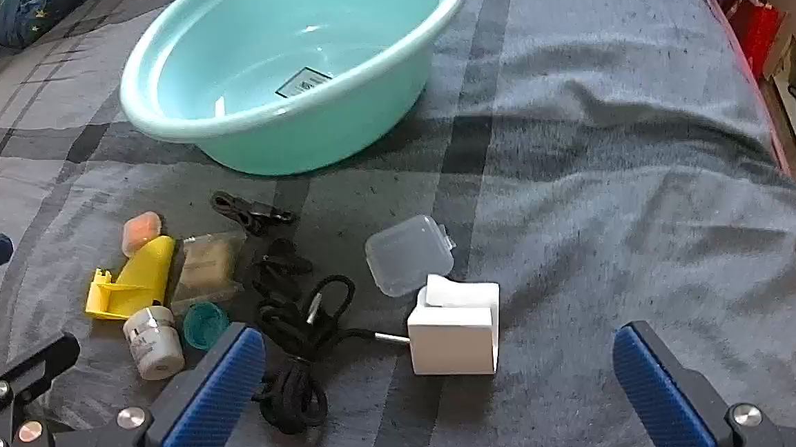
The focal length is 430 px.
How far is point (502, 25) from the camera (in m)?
0.367
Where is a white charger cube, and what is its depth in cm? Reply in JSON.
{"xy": [455, 339], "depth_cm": 18.7}
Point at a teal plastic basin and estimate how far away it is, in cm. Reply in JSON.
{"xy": [294, 56], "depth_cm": 37.3}
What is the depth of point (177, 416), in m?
0.066
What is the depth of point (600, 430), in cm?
17.8
